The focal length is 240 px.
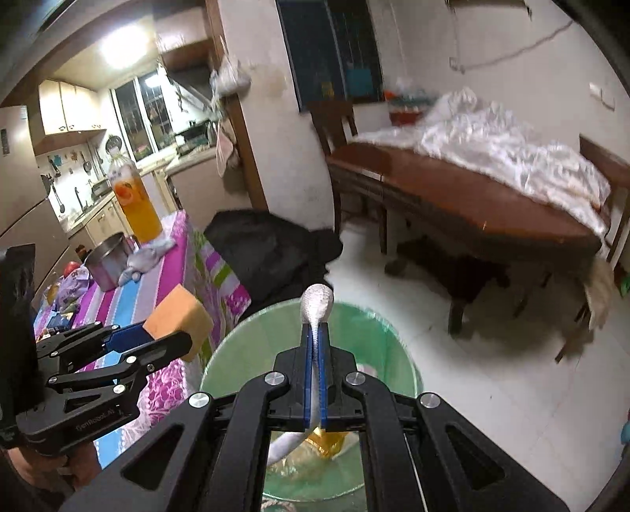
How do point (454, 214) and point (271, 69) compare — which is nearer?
point (454, 214)

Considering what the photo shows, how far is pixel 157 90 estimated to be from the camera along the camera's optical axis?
2.133 m

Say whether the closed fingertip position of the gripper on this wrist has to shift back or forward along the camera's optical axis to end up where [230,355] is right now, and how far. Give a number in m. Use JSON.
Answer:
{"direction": "forward", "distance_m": 0.151}

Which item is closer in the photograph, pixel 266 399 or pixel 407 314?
pixel 266 399

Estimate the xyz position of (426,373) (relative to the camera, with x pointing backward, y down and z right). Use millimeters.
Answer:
(-847, 427, 451)

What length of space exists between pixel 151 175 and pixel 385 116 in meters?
2.695

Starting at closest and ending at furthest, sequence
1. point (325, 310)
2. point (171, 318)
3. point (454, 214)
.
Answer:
1. point (325, 310)
2. point (171, 318)
3. point (454, 214)

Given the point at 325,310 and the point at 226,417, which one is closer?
the point at 226,417

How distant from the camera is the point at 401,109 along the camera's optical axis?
1355mm

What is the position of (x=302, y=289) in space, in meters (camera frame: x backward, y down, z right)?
(-1.325, 0.115, -0.072)

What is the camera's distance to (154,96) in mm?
2162

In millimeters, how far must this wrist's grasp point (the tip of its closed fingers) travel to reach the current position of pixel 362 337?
182

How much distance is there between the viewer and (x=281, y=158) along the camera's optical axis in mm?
1402

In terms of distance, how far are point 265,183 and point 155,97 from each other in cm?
277.5

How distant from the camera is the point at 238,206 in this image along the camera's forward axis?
1.702 meters

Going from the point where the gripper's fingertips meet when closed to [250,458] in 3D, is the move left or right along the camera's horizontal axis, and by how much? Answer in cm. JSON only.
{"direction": "left", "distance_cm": 1.7}

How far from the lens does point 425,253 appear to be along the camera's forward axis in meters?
1.109

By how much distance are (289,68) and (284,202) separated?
91.5 cm

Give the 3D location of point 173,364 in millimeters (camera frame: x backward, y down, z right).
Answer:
(-263, 127, -187)

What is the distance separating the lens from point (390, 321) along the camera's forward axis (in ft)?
3.567

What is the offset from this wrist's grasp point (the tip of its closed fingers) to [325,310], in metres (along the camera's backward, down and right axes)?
(0.011, -0.016, 0.004)

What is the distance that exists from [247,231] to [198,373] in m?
1.213

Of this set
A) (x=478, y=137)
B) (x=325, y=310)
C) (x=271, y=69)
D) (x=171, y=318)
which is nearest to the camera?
(x=325, y=310)

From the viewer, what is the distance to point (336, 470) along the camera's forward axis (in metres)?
0.235

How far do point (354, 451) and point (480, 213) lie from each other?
0.447 metres

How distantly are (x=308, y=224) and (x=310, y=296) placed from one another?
5.504ft

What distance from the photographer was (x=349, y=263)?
1481mm
